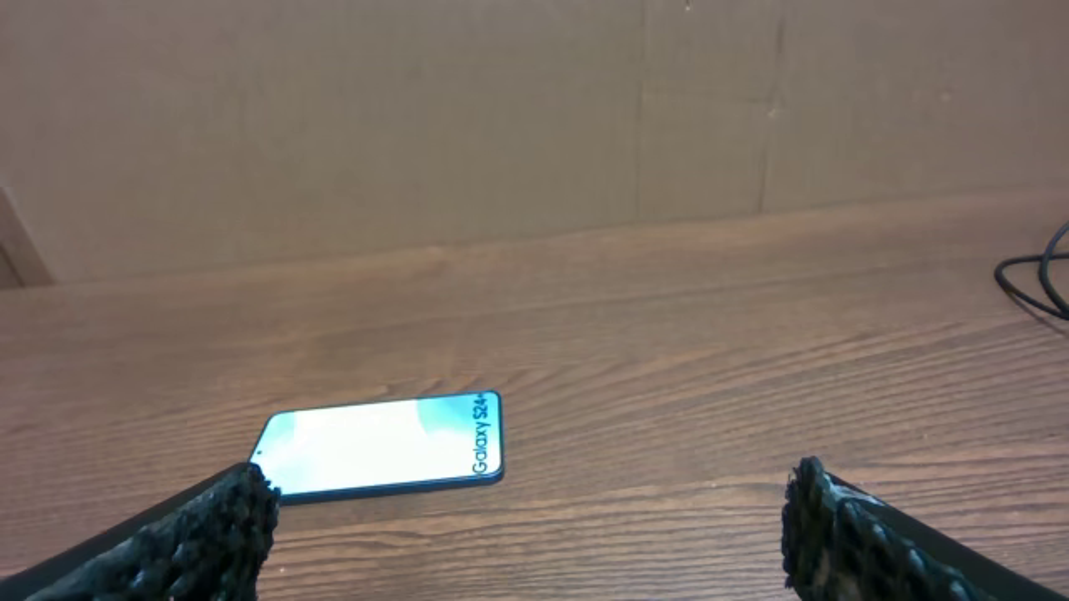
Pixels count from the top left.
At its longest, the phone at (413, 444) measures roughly 0.16 metres.
